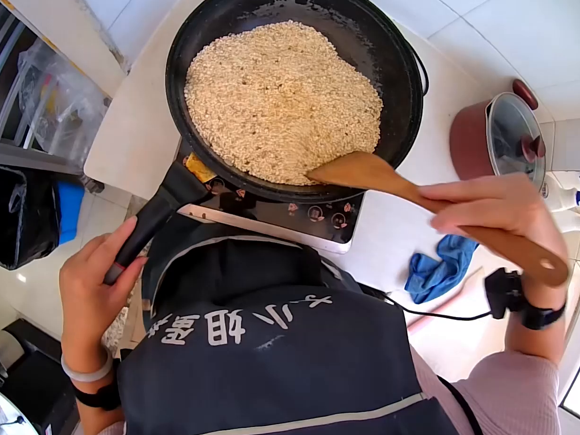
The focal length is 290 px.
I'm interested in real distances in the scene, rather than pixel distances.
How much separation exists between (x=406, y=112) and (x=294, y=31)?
0.21 m

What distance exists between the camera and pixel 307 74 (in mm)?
371

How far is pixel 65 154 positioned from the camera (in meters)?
0.81

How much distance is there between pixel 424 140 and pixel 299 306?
0.60 m

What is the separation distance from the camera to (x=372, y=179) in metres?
0.29

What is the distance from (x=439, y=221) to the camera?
0.673ft

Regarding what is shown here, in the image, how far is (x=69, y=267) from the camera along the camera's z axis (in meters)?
0.22

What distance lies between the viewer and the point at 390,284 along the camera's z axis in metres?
0.54

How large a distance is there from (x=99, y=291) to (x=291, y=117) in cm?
30.9

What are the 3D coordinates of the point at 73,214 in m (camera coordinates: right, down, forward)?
(-1.004, -0.043, 1.079)

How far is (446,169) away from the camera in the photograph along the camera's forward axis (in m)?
0.64

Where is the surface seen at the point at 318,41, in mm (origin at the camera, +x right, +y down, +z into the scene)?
(43, -277, 393)

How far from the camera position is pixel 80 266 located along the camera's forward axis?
21.7cm

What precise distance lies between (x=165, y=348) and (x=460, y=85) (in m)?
0.79

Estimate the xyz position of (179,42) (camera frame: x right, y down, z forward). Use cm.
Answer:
(-13.4, -21.5, 28.8)

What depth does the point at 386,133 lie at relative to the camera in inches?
15.25
